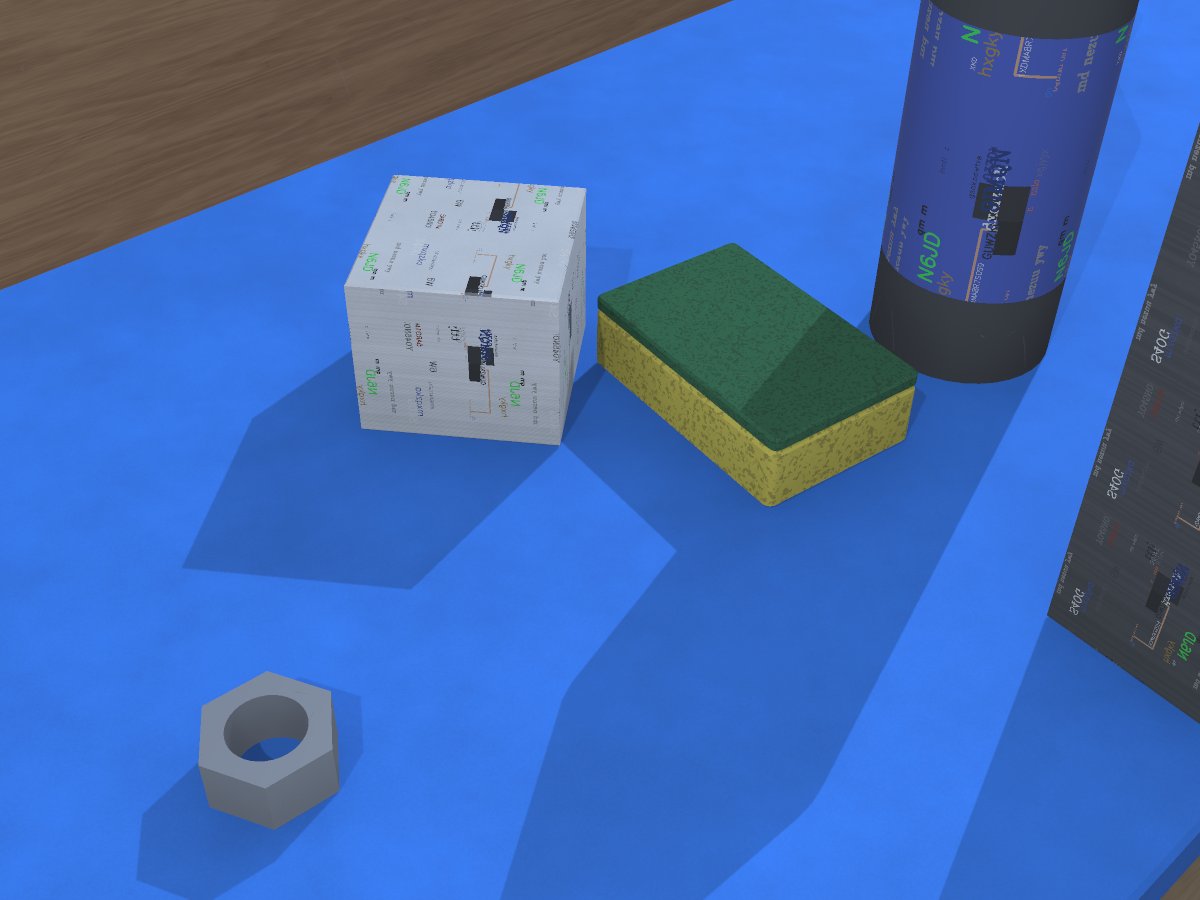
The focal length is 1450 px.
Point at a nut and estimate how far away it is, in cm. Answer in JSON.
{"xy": [260, 721], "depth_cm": 44.6}
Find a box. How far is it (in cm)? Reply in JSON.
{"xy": [469, 309], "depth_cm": 52.4}
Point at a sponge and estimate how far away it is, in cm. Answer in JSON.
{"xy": [754, 371], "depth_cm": 54.3}
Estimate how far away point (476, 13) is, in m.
0.977
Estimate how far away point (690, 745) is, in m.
0.453
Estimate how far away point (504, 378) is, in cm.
54.3
